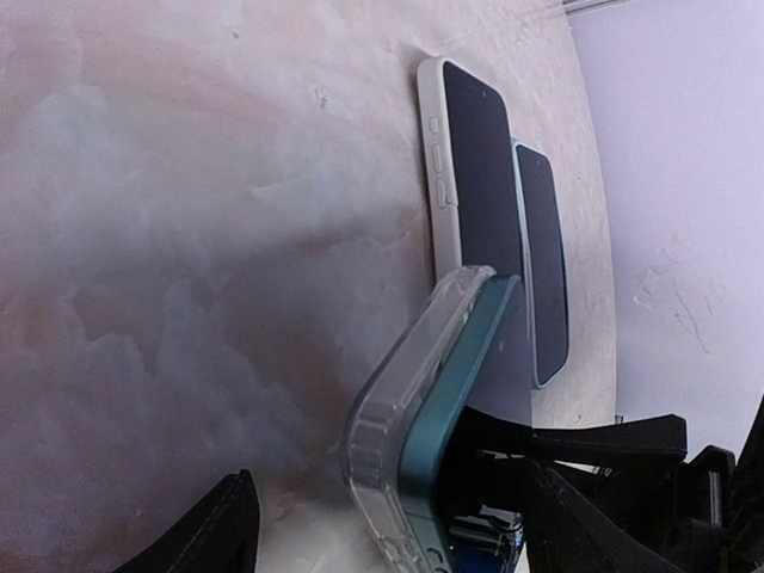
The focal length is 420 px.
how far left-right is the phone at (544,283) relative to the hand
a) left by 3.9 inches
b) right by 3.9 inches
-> b
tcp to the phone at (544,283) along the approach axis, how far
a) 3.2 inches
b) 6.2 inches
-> b
